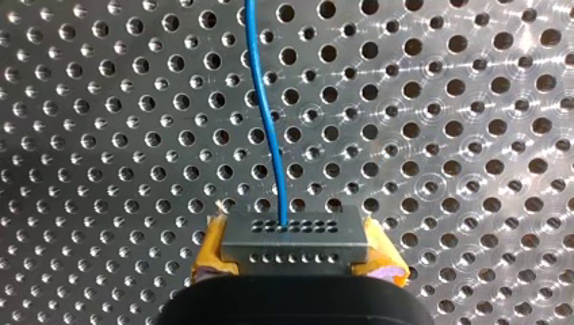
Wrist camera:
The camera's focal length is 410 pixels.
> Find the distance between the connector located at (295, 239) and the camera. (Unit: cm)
around 11.7 cm
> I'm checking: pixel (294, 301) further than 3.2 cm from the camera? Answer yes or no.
yes
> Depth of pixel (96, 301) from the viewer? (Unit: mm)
around 269 mm
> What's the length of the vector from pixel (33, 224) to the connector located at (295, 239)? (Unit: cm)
around 22.2 cm
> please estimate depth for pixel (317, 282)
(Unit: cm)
around 8.2 cm
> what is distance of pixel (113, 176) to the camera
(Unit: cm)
around 24.1 cm
